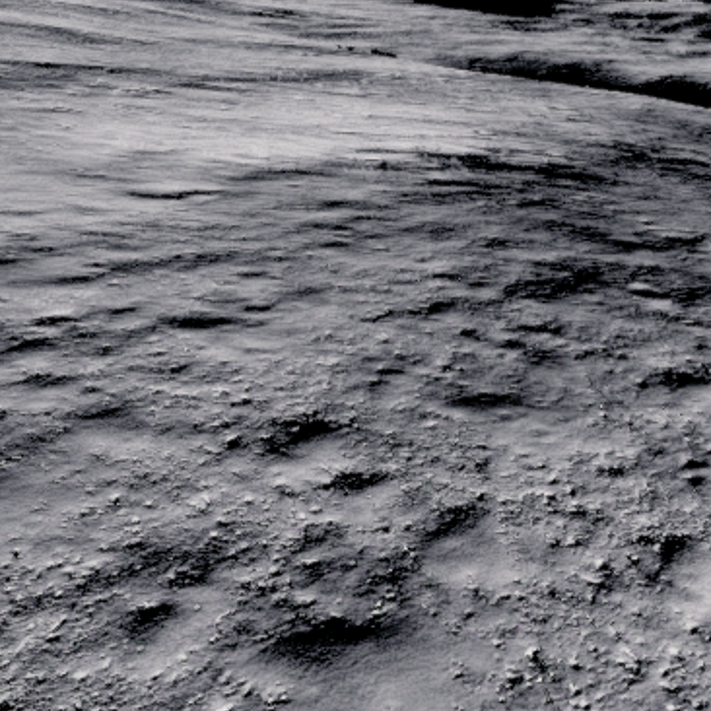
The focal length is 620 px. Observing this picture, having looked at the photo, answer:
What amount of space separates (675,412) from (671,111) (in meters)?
35.9

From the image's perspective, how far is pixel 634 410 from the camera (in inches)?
316

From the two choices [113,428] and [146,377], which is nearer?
[113,428]

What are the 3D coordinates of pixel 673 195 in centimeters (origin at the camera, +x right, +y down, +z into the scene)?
(1073, -535, 2028)

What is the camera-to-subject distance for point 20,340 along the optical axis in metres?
8.97

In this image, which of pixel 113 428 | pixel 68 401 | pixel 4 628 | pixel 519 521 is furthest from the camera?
pixel 68 401

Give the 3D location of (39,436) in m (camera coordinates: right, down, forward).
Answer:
(-3.26, 0.91, 7.10)

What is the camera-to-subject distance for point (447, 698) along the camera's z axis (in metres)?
4.29

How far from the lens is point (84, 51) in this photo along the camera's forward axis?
121ft

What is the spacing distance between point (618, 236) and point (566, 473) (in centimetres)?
1062

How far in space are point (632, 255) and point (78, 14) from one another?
178ft

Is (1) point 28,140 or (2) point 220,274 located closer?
(2) point 220,274

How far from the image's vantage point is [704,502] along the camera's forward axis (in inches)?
248

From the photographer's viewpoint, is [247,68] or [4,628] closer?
[4,628]

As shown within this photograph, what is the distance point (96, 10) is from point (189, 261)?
58.6 m

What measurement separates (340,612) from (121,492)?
2.59m

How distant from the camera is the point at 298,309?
10159mm

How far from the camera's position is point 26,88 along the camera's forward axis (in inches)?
1018

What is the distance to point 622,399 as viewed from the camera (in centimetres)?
827

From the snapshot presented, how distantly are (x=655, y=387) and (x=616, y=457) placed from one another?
2.18 metres

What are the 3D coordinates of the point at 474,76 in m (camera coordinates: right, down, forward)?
(8.50, -18.77, 44.22)

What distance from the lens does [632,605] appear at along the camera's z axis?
5.01m

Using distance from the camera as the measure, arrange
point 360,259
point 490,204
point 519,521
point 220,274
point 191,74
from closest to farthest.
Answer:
point 519,521, point 220,274, point 360,259, point 490,204, point 191,74
